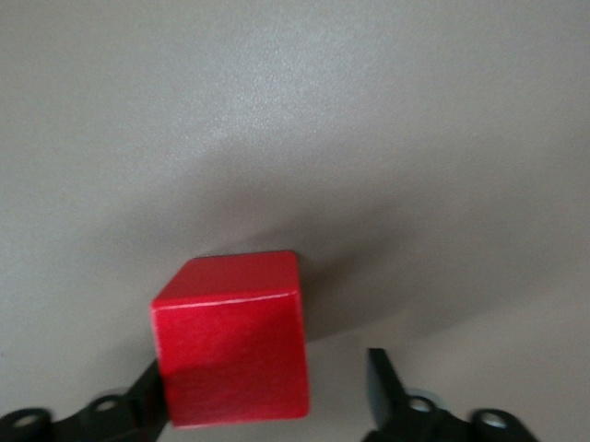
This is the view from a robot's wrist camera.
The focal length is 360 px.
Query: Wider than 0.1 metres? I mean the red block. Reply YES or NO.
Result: NO
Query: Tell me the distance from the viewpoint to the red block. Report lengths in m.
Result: 0.117 metres
